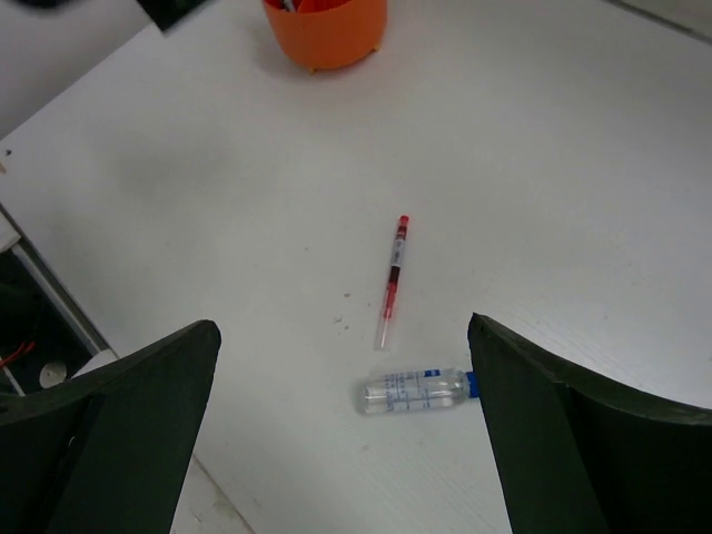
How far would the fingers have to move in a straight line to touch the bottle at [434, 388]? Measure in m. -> Roughly 0.244 metres.
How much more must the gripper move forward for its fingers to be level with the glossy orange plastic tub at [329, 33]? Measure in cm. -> 43.8 centimetres ahead.
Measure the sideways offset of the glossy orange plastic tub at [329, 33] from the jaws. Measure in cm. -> Best guess: 2.5 centimetres to the left.
